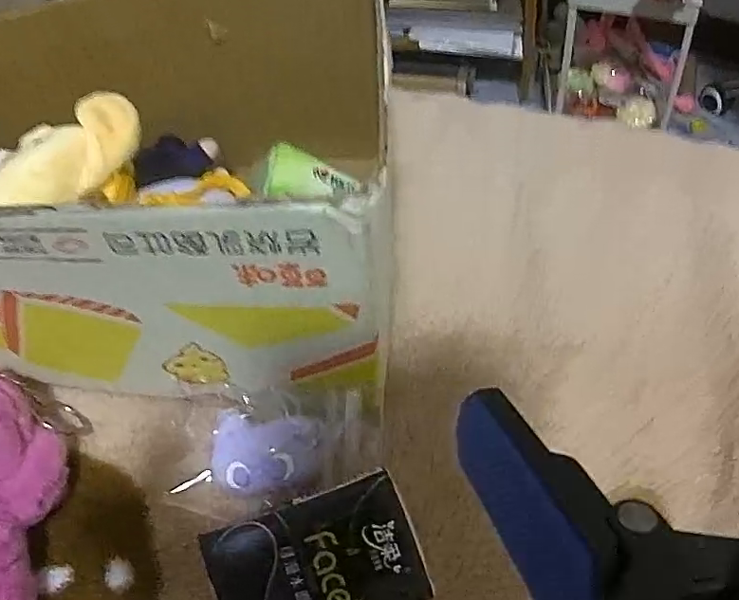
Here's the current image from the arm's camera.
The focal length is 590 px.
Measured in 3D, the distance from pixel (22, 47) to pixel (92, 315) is 17 cm.
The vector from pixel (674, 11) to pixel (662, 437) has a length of 66 cm.
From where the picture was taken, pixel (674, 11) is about 63 cm away.
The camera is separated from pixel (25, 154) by 20 cm.
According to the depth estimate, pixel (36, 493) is 18 cm from the camera.
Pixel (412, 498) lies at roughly 20 cm from the camera.
